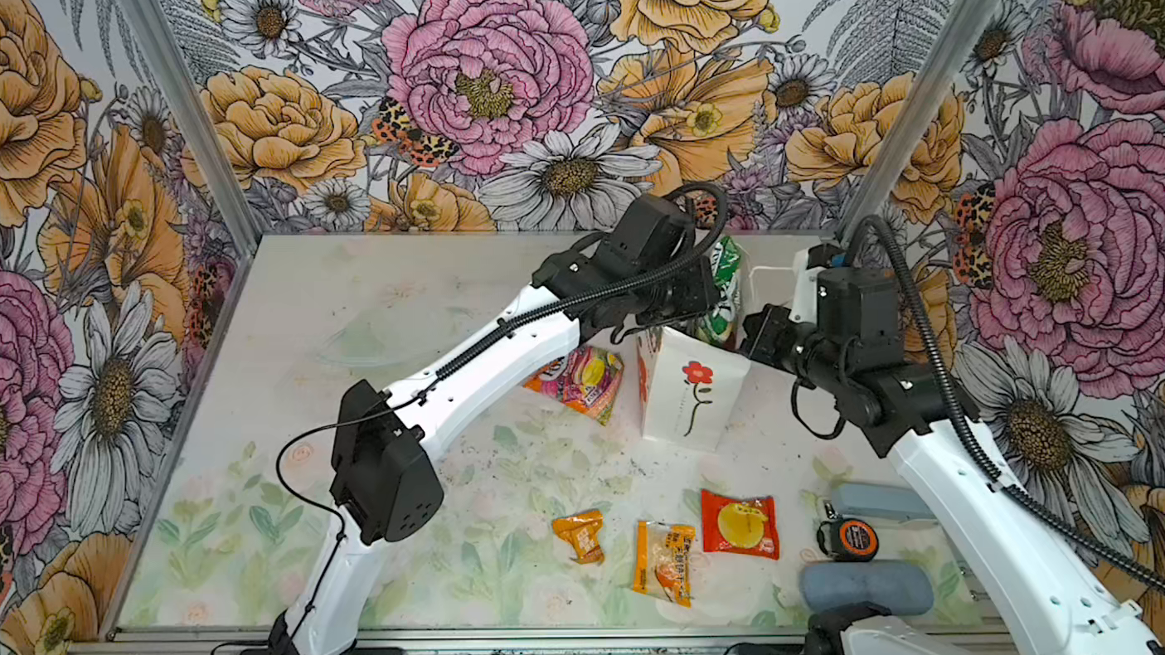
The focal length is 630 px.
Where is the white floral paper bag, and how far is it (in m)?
(688, 385), 0.820 m
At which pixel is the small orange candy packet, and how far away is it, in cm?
(580, 530), 85.5 cm
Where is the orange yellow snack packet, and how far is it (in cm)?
(662, 553), 83.6 cm
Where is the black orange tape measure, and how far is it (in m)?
(849, 540), 0.834 m
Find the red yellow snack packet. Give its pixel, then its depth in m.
(748, 526), 0.863 m
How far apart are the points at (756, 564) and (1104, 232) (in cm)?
58.1
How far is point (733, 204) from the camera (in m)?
1.232
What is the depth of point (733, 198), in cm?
121.8
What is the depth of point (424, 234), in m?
1.262
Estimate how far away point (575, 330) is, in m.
0.573
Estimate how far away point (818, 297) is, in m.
0.606
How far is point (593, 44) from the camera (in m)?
0.972
